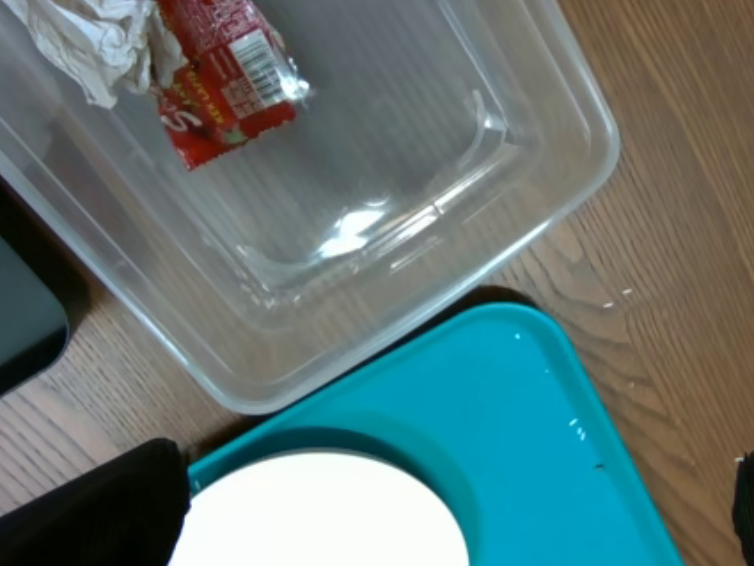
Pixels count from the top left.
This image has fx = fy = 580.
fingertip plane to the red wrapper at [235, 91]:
19.8 centimetres
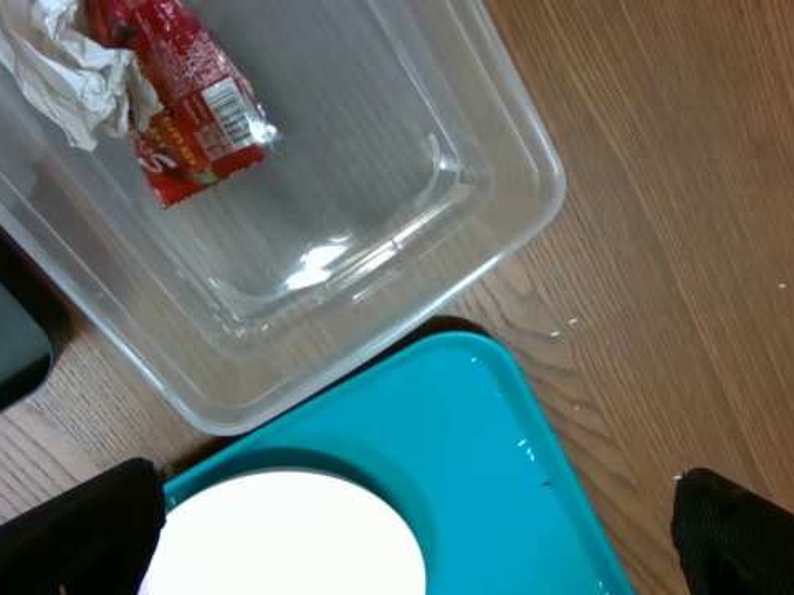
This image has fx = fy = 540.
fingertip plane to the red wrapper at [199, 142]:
19.7 centimetres
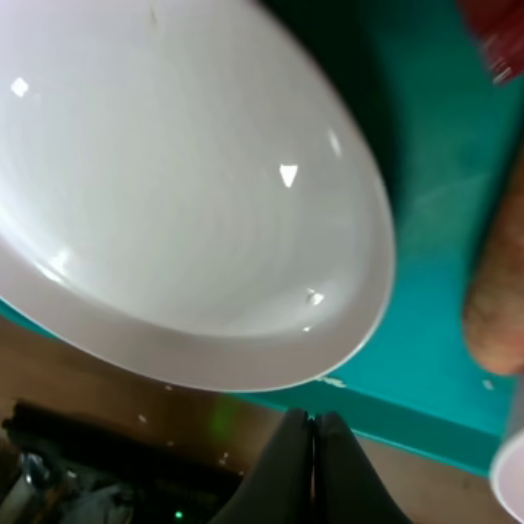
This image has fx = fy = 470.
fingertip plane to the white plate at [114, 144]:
9.1 centimetres
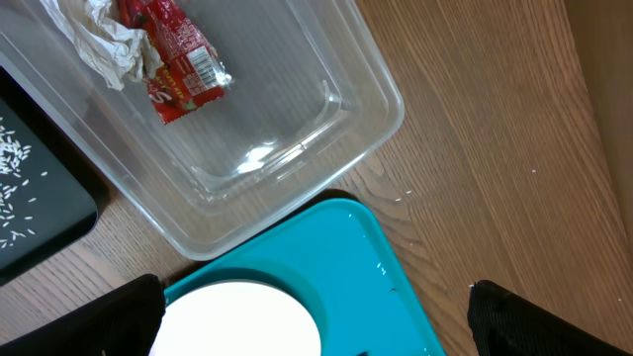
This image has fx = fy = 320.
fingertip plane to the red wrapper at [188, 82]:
19.8 centimetres
